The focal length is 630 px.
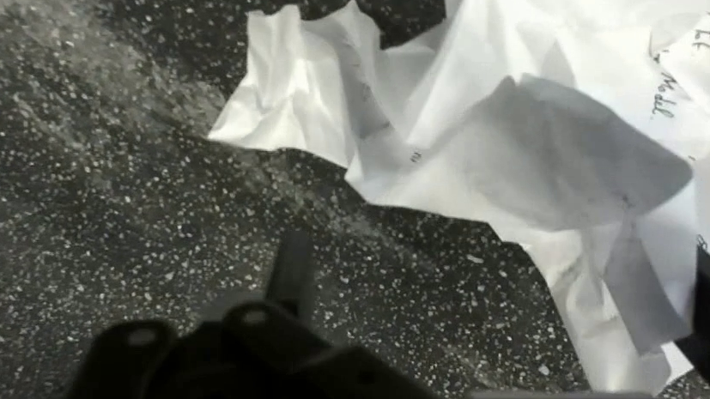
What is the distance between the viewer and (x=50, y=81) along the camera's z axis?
0.261m

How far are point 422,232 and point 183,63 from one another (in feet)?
0.380

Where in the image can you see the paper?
(543, 111)

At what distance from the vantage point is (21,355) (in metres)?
0.358

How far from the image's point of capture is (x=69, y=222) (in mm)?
299

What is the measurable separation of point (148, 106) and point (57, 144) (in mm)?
53

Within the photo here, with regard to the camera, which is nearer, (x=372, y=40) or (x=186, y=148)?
(x=372, y=40)

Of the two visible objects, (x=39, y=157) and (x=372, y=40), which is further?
(x=39, y=157)

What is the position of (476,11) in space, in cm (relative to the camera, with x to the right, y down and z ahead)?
(3.8, -5.9, 19.2)

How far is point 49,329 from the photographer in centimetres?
34.2

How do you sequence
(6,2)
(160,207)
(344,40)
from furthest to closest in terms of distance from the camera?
1. (160,207)
2. (6,2)
3. (344,40)

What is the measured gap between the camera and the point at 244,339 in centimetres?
10.2

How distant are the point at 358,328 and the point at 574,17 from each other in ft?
0.544

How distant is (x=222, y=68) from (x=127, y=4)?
4.2cm

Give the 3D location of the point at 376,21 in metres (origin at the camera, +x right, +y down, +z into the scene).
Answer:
(0.007, -0.062, 0.217)

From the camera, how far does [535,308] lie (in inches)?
10.33

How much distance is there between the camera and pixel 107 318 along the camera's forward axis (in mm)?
327

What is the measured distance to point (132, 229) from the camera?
11.51 inches
